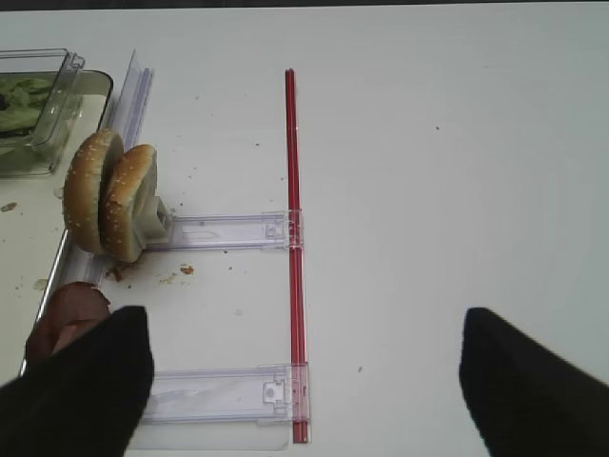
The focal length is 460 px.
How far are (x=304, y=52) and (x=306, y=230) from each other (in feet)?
0.862

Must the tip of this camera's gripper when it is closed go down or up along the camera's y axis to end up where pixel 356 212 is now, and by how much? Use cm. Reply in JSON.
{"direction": "up", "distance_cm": 3.4}

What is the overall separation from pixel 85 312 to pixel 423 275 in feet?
0.840

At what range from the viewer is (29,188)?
17.03 inches

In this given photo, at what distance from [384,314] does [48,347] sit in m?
0.233

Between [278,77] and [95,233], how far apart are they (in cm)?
29.5

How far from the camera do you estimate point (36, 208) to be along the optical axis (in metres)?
0.419

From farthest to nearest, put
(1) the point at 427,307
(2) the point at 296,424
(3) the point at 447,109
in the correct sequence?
(3) the point at 447,109 → (1) the point at 427,307 → (2) the point at 296,424

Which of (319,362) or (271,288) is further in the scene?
(271,288)

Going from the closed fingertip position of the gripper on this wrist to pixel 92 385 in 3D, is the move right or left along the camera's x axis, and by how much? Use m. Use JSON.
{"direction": "left", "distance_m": 0.041}

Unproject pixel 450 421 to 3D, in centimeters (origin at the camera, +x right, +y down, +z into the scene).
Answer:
(9.7, 14.0, 31.6)

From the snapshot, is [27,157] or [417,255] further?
[27,157]

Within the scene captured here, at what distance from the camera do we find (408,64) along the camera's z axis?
21.83 inches

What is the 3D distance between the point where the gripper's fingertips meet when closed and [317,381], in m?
0.229

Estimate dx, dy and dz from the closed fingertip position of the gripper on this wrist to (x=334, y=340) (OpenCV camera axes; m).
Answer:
(0.021, 0.062, 0.230)

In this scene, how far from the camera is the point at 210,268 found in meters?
0.386

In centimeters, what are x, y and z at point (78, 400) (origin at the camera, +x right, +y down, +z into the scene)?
(-4.2, 3.4, 8.5)

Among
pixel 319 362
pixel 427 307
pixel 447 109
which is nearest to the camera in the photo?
pixel 319 362

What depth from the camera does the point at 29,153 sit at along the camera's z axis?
428 mm

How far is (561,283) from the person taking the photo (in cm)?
37.9

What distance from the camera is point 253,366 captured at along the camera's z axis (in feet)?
1.106

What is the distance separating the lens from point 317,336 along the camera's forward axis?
0.351 meters

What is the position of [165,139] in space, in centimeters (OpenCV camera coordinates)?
(-14.5, -7.6, 47.6)

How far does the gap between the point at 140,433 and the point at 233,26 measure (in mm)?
482

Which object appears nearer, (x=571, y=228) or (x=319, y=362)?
(x=319, y=362)

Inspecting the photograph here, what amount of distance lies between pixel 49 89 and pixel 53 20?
0.179 meters

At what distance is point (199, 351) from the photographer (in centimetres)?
34.3
